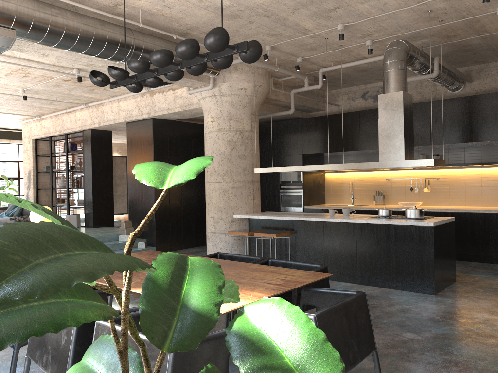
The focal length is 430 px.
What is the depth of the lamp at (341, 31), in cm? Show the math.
Endpoints: (340, 24), (340, 41)
Real span ≈ 24.5 cm
Span in pixels = 41 - 24 = 17 px
Distance from the camera = focal length * real span / span in pixels = 430 * 24.5 / 17 = 619.7 cm
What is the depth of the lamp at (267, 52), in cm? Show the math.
Endpoints: (269, 45), (265, 61)
Real span ≈ 27.1 cm
Span in pixels = sqrt((269 - 265)^2 + (61 - 45)^2) = 16 px
Distance from the camera = focal length * real span / span in pixels = 430 * 27.1 / 16 = 728.3 cm
